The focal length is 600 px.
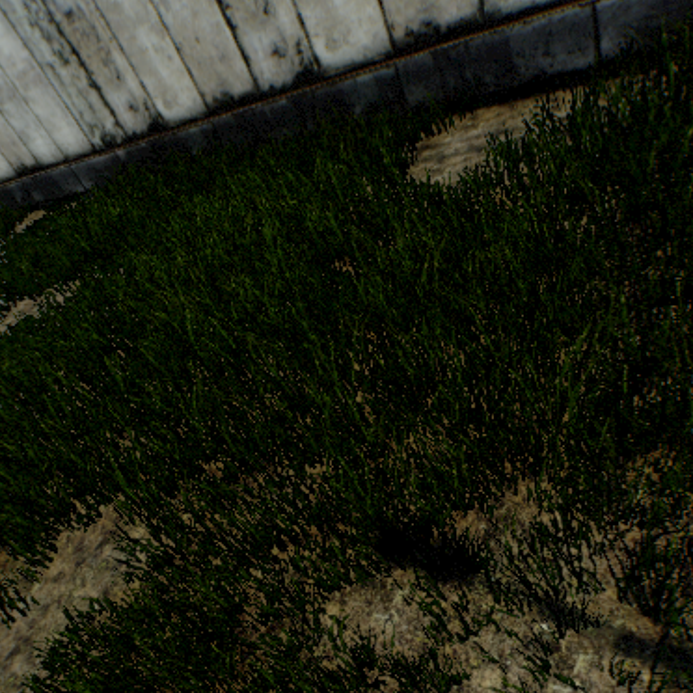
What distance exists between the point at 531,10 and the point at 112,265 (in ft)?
21.7

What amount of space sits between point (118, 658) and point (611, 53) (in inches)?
297

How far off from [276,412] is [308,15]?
21.0 ft

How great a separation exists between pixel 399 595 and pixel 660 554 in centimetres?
127

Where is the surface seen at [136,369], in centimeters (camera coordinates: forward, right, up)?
(640, -229, -29)

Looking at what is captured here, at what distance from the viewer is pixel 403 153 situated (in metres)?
8.29

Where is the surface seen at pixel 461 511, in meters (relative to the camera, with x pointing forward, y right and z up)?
(3.55, 0.69, -1.02)

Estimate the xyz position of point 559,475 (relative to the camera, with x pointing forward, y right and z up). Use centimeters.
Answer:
(329, 117, -74)

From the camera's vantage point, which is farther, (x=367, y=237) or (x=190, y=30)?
(x=190, y=30)

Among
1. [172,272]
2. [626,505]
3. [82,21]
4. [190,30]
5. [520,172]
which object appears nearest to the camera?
[626,505]

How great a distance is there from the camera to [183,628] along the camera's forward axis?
3.28 meters

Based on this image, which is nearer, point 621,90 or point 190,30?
point 621,90

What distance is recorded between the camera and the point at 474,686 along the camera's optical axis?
271cm

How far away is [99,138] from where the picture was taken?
12590 mm

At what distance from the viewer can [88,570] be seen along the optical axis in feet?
14.5

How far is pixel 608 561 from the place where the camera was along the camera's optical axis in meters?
2.70

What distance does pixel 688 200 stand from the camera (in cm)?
435

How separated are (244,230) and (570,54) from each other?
411cm

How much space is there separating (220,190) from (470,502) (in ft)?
23.8

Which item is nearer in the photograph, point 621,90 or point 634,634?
point 634,634

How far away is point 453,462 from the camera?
3.38m

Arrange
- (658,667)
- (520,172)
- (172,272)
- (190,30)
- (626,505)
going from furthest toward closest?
(190,30) → (172,272) → (520,172) → (626,505) → (658,667)

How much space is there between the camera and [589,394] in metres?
3.41
